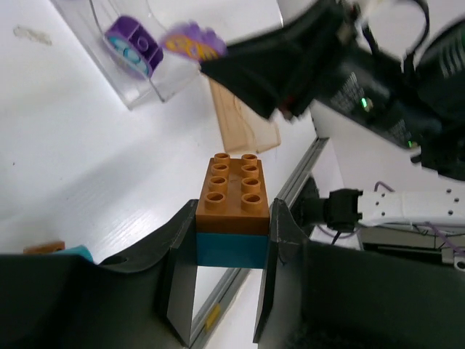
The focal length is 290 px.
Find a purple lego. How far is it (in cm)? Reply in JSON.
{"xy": [133, 43], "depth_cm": 30.2}
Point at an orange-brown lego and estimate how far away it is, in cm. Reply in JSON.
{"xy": [233, 203], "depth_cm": 13.1}
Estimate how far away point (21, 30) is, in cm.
25.8
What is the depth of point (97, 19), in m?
0.315
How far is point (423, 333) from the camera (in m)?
0.034
